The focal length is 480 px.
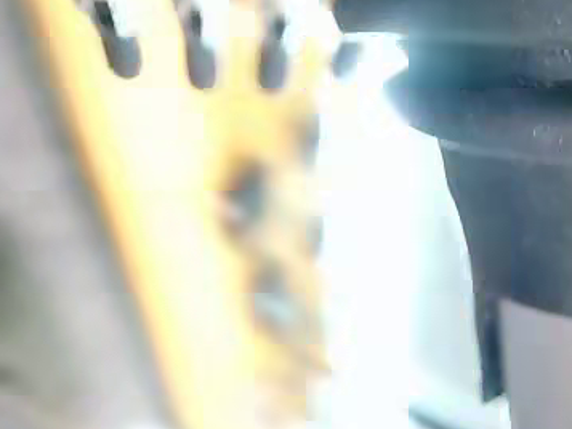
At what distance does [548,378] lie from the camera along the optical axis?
0.299 ft

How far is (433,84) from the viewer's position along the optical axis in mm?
77

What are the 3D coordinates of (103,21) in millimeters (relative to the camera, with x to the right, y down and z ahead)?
(-69, -73, 173)

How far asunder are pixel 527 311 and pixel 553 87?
0.039 m

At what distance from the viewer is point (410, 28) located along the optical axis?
0.071m

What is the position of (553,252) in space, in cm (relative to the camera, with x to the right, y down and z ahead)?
(3.9, 0.5, 8.0)

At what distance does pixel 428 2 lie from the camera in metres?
0.067

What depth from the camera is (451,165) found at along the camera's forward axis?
85 mm

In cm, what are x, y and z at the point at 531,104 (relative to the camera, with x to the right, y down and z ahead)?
(3.1, -1.4, 6.7)

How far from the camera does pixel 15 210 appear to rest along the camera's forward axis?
64.7cm

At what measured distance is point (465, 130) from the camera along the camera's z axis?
7.5 cm

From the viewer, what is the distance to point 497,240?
0.285 feet

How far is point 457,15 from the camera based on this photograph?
0.066 meters
